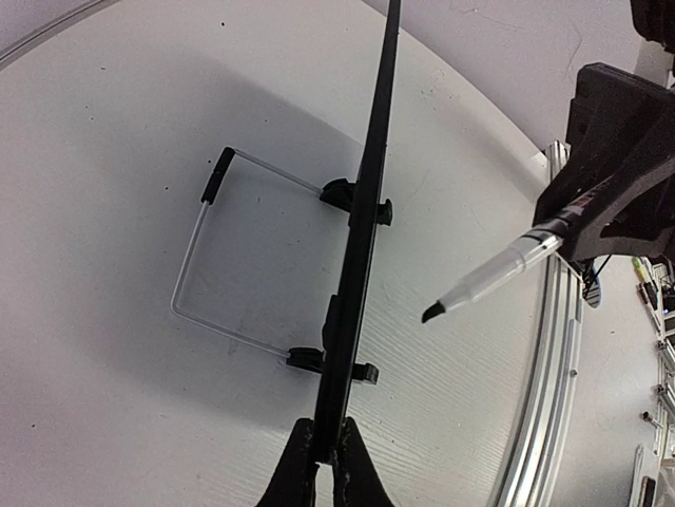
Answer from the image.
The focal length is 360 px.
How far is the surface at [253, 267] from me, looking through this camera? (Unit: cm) 28.9
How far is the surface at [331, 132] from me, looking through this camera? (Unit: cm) 38.4
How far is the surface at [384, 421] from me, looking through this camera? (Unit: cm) 28.2
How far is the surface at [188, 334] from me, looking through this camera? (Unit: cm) 24.7
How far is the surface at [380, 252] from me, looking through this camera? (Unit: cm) 34.8
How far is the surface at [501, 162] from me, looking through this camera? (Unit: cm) 51.9
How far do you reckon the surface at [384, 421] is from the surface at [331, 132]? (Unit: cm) 29.8
